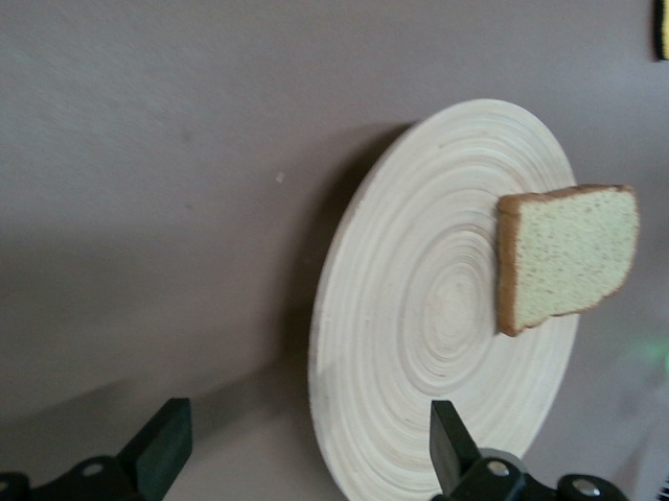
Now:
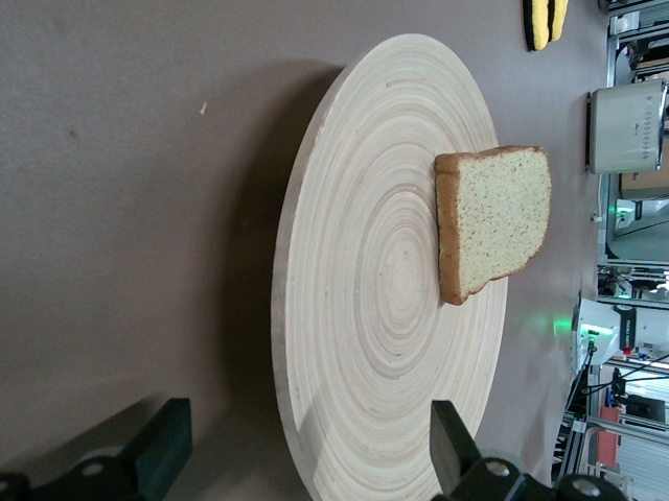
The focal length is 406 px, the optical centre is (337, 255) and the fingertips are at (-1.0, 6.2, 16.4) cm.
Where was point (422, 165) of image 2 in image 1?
[484, 206]
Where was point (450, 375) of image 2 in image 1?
[498, 400]
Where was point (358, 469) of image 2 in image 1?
[383, 466]
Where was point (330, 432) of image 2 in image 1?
[359, 433]
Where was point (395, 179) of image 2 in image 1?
[451, 220]
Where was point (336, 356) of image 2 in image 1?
[374, 373]
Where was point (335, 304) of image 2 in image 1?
[376, 330]
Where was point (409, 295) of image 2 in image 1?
[459, 323]
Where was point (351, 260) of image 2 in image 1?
[397, 293]
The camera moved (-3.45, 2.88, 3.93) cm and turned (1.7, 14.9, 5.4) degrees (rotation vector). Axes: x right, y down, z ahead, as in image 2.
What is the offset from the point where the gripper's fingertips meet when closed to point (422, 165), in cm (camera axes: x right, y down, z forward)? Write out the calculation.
Same point in image 1: (484, 206)
Lens distortion: small
Without the rotation = (484, 206) rotated by (-1.7, -14.9, -5.4) degrees = (368, 213)
Disparity in x = 368 - 422 = -54 px
Pixels from centre = 368 - 337 = 31 px
Depth = (focal length * move right - pixels from centre * move ahead) / disparity = (406 * (-3.45) - 31 * 3.93) / (-54) = (-1400.7 - 121.83) / (-54) = -1522.53 / (-54) = 28.2 cm
Right of the camera = (x - centre x) * depth / focal length = (422 - 337) * 28.2 / 406 = 5.9 cm
Down from the camera = (y - centre y) * depth / focal length = (165 - 255) * 28.2 / 406 = -6.3 cm
Offset = (right, down, depth) - fingertips = (5.9, -6.3, 28.2) - (-1.0, 6.2, 16.4) = (6.9, -12.5, 11.8) cm
Would the fingertips close on that exact spot? no
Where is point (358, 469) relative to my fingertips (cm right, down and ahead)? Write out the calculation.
Same point in image 1: (383, 466)
Lens distortion: small
Without the rotation = (383, 466) rotated by (-1.7, -14.9, -5.4) degrees = (297, 481)
Disparity in x = 297 - 358 = -61 px
Pixels from centre = 297 - 337 = -40 px
Depth = (focal length * move right - pixels from centre * move ahead) / disparity = (406 * (-3.45) - (-40) * 3.93) / (-61) = (-1400.7 - (-157.2)) / (-61) = -1243.5 / (-61) = 20.4 cm
Right of the camera = (x - centre x) * depth / focal length = (358 - 337) * 20.4 / 406 = 1.1 cm
Down from the camera = (y - centre y) * depth / focal length = (469 - 255) * 20.4 / 406 = 10.8 cm
Offset = (right, down, depth) - fingertips = (1.1, 10.8, 20.4) - (-1.0, 6.2, 16.4) = (2.1, 4.6, 4.0) cm
Would the fingertips close on that exact spot? no
